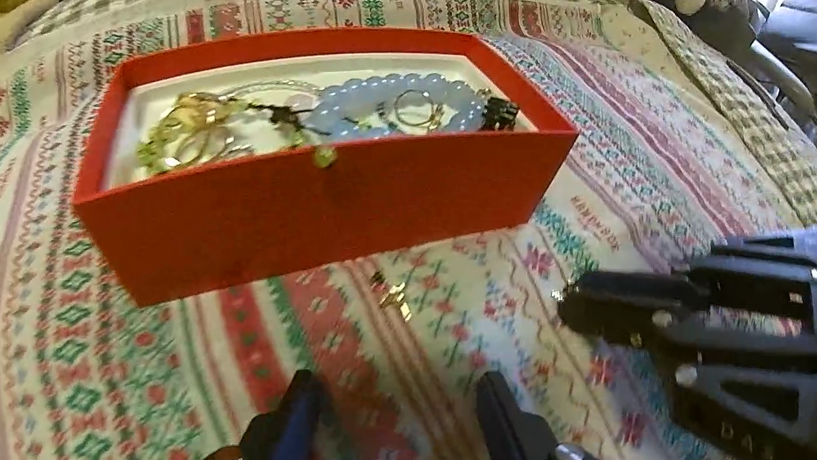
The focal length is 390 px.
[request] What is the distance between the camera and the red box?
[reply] The red box sits about 10.7cm away.
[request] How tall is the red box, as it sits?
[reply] It stands 5.1cm high.
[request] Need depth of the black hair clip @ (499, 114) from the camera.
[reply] I'd say 14.4cm.
